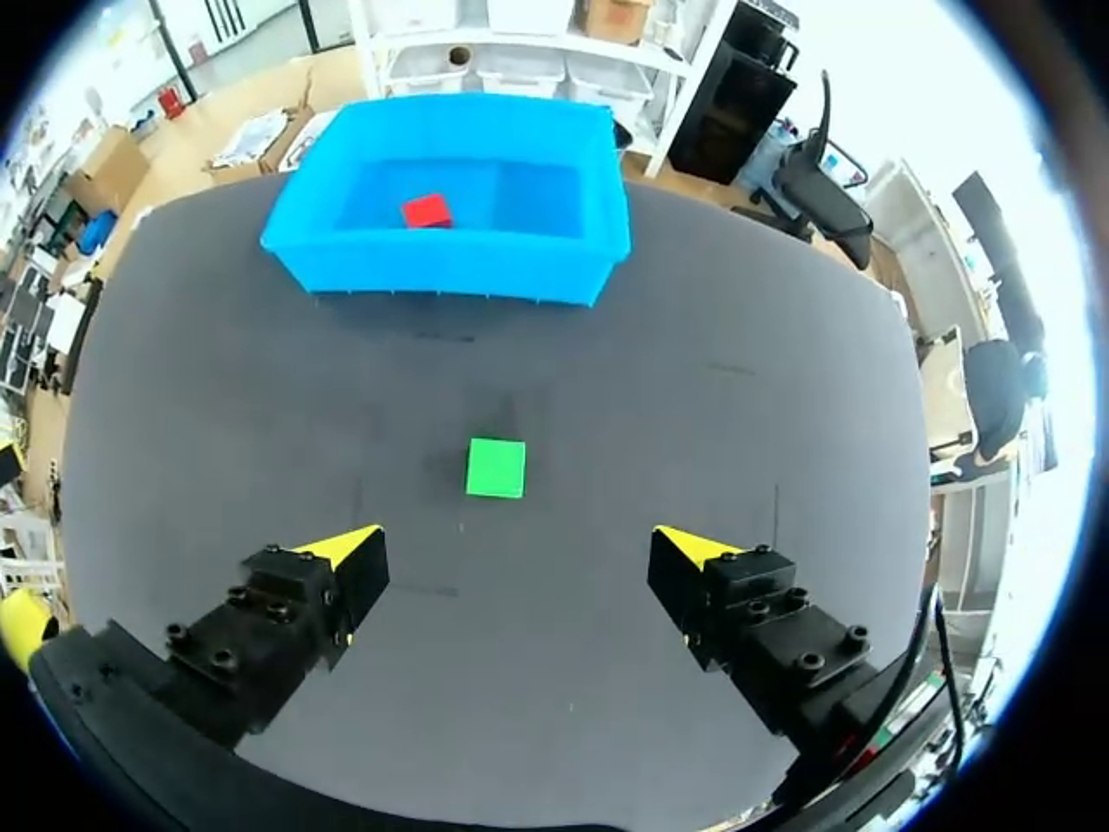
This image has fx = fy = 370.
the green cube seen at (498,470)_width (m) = 0.030
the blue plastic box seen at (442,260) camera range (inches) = 7.9
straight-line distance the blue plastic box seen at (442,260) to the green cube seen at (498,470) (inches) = 4.9
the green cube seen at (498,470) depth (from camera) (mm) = 187
